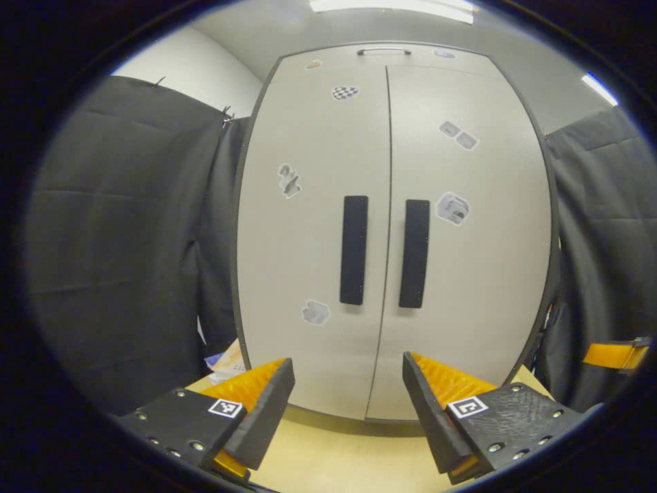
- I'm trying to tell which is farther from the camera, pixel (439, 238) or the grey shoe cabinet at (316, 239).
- the grey shoe cabinet at (316, 239)
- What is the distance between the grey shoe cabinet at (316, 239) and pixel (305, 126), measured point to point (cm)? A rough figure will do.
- 21 cm
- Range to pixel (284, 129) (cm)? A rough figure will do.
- 33 cm
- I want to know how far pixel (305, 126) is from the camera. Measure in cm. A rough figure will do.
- 31 cm
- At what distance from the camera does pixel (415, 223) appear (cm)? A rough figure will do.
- 23 cm
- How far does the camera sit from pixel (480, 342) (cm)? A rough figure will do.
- 22 cm
